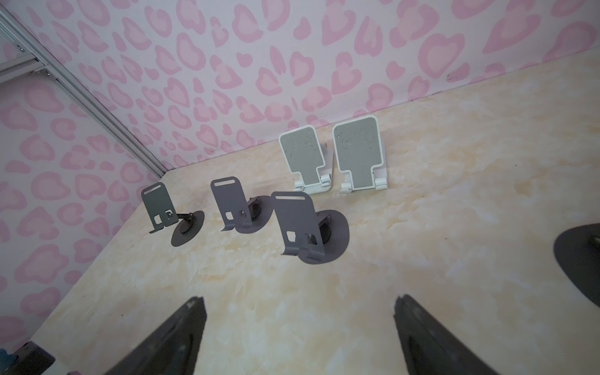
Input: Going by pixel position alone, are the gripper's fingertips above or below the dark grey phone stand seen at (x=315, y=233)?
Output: In the camera image, the gripper's fingertips are below the dark grey phone stand seen at (x=315, y=233).
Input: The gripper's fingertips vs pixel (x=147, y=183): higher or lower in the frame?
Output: In the frame, the gripper's fingertips appear lower than pixel (x=147, y=183).
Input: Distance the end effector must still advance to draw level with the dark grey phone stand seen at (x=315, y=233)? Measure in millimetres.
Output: The dark grey phone stand seen at (x=315, y=233) lies ahead of the gripper tips, along the gripper axis, by 135 mm.
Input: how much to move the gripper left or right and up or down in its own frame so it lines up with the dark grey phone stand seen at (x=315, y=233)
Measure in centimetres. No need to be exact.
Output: The sideways and vertical offset from the gripper's axis to the dark grey phone stand seen at (x=315, y=233) is 2 cm right and 7 cm down.
